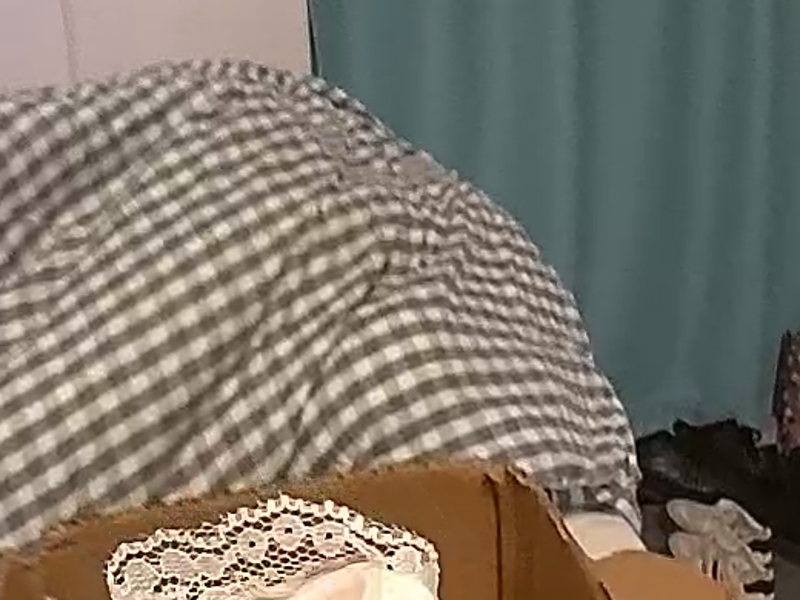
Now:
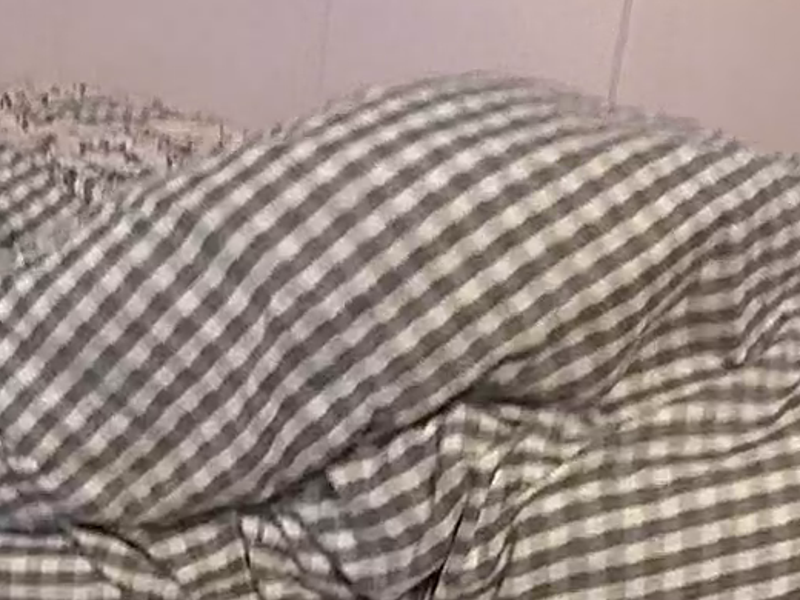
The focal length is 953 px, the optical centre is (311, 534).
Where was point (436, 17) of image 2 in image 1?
out of view
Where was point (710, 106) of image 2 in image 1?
[169, 48]
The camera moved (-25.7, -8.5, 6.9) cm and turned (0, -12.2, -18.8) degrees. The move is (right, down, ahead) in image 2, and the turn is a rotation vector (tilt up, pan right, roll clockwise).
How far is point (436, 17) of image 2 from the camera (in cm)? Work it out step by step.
Match in image 1: out of view, so can't triangulate
Depth ≈ 112.4 cm
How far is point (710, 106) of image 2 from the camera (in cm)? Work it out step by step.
Match in image 1: (169, 48)
Lens distortion: too large to triangulate
Depth ≈ 111.0 cm
